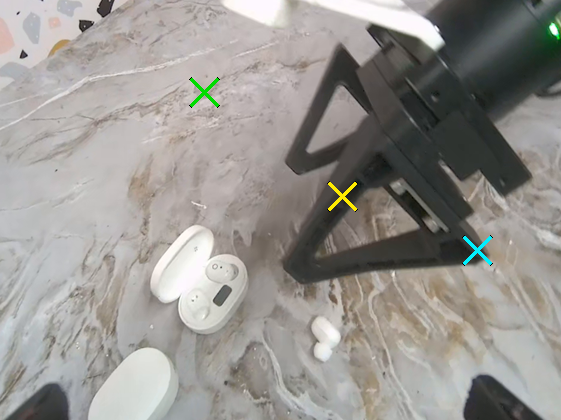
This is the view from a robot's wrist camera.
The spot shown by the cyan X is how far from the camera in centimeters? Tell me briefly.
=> Around 15.4 cm.
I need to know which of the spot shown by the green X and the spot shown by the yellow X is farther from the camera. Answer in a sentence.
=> The more distant is the spot shown by the green X.
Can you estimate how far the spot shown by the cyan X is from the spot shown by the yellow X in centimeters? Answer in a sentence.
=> That's roughly 5.3 cm.
